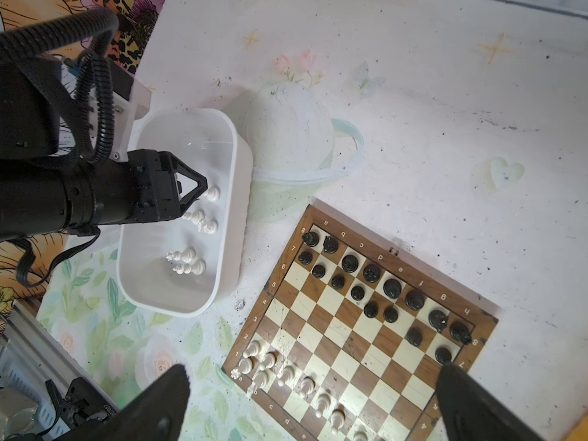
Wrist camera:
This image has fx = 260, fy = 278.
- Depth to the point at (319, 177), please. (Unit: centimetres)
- It's 34.4 centimetres away.
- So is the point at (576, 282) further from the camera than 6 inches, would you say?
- Yes
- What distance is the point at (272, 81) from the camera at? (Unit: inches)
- About 15.2 inches.
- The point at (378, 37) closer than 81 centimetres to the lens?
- Yes
